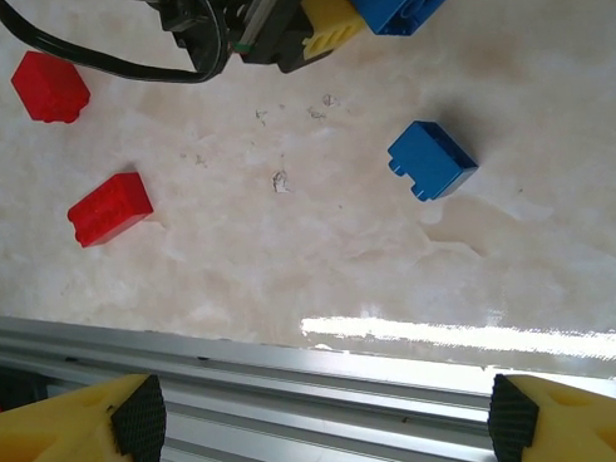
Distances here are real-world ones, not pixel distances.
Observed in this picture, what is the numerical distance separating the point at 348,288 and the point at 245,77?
13.9 centimetres

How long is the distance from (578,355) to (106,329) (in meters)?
0.34

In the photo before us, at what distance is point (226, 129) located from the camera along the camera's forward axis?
30.8 cm

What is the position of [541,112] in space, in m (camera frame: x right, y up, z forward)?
(0.105, 0.053, 0.216)

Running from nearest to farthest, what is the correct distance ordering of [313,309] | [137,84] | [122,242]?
[313,309]
[137,84]
[122,242]

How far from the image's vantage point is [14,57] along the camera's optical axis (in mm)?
408

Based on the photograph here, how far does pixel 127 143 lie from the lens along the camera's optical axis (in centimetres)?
35.5

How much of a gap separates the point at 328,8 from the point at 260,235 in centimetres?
14.3

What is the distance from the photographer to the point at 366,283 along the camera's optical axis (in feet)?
0.90

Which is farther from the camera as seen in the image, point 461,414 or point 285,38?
point 461,414

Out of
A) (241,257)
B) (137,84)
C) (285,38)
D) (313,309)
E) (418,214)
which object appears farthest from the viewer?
(137,84)

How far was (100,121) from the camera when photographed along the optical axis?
36.6 cm

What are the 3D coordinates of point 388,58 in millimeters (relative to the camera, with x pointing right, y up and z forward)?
(41, 88, 248)

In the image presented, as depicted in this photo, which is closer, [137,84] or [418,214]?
[418,214]

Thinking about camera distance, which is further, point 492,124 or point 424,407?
point 424,407

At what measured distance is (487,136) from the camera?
230 millimetres

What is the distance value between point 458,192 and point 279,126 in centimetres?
11.1

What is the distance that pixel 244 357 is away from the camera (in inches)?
13.15

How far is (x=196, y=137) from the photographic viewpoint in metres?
0.32

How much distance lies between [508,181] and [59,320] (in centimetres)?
38.2

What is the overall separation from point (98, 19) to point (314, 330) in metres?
0.27

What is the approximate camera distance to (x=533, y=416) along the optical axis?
0.248 feet

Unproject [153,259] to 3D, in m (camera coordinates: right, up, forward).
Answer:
(-0.111, -0.020, 0.360)
